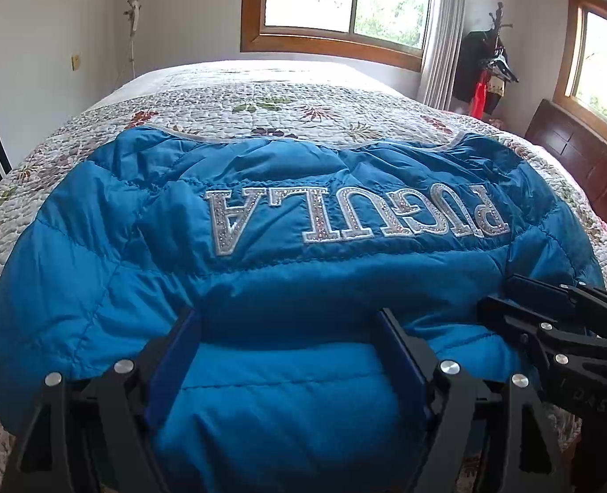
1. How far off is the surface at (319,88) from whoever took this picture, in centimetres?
about 57.0 centimetres
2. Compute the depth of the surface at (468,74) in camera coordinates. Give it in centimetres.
about 169.2 centimetres
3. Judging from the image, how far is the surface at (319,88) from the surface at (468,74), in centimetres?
about 213.2 centimetres
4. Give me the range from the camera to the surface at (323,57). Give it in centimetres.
about 167.6 centimetres
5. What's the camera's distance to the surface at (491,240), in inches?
about 6.3 inches
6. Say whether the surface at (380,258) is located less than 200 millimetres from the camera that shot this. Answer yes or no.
yes
